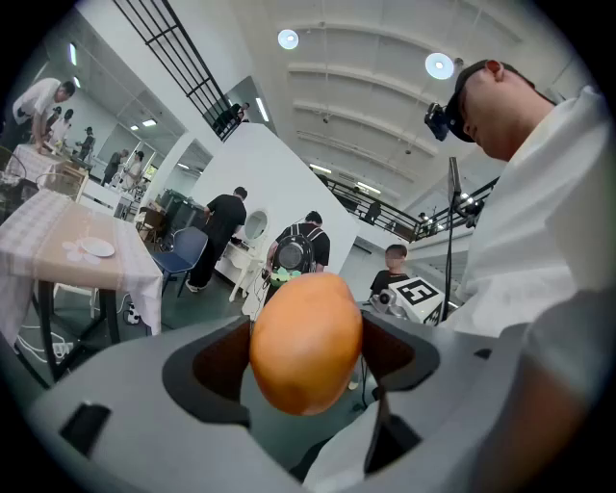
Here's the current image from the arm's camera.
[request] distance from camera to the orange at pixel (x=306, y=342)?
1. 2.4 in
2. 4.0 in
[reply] 1. 2.4 in
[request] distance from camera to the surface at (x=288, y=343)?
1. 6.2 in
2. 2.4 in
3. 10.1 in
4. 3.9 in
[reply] 2. 2.4 in
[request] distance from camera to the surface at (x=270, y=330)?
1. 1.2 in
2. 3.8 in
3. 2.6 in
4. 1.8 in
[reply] 3. 2.6 in
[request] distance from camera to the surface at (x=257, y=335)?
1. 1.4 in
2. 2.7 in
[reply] 2. 2.7 in
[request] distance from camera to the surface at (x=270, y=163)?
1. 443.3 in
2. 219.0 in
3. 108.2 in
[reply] 3. 108.2 in
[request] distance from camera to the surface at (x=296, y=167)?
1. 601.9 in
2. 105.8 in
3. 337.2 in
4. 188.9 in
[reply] 2. 105.8 in
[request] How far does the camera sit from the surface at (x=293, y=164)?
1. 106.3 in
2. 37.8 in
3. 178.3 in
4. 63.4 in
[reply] 1. 106.3 in
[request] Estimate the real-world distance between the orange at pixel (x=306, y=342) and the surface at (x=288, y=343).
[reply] 0.3 in
